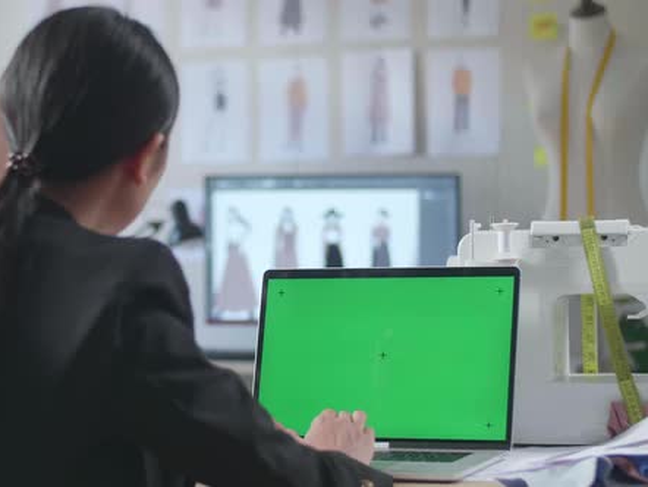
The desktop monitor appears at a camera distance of 4.02 m.
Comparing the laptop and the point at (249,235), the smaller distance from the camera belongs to the laptop.
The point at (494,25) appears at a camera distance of 4.12 m.
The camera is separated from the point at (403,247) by 3.98 m.
